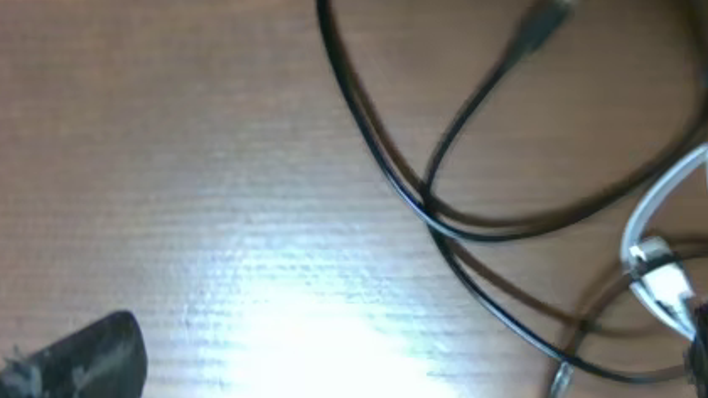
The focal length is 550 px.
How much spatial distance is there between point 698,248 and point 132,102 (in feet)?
0.799

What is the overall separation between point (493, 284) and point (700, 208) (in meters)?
0.092

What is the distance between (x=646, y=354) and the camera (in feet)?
0.751

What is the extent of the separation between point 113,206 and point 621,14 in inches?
8.77

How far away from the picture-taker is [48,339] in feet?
0.841

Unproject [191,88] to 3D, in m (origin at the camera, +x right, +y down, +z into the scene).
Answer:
(-0.065, -0.045, 0.228)

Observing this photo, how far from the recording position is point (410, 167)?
0.225 metres

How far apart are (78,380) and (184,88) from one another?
164 mm

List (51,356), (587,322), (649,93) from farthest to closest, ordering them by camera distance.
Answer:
(587,322), (649,93), (51,356)

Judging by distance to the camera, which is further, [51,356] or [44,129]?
[44,129]

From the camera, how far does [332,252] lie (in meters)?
0.235

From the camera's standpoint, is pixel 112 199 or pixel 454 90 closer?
pixel 454 90

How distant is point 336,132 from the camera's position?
0.225 metres

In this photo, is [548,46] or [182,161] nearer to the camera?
[548,46]

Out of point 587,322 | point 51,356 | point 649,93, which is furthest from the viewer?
point 587,322

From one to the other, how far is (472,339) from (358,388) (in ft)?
0.181

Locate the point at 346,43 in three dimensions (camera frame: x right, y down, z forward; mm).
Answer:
(-3, -62, 217)

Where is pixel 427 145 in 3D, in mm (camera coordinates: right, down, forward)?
(30, -22, 222)

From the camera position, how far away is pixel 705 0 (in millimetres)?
199

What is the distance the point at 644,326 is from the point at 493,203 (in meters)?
0.086

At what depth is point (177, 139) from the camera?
232mm

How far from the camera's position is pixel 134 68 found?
0.229 m

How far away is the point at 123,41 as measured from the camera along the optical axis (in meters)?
0.227
